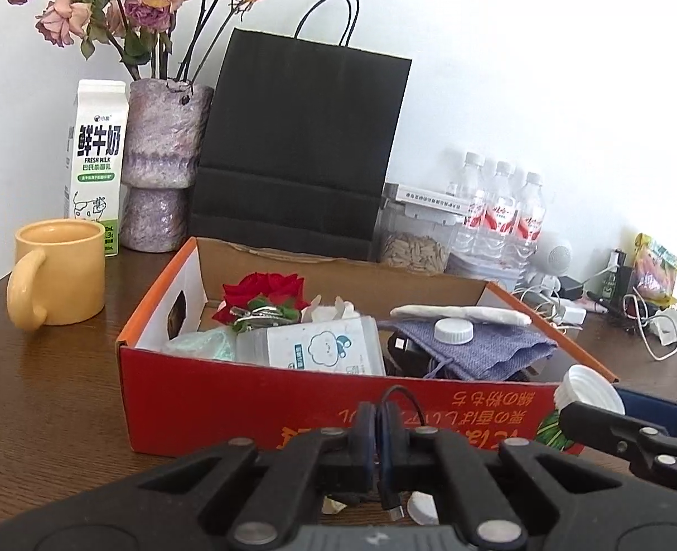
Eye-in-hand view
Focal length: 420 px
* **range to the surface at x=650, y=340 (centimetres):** 63
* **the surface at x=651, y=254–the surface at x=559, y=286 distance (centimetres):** 29
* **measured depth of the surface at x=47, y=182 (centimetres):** 59
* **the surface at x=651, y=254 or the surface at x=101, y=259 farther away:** surface at x=651, y=254
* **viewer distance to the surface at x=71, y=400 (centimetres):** 23
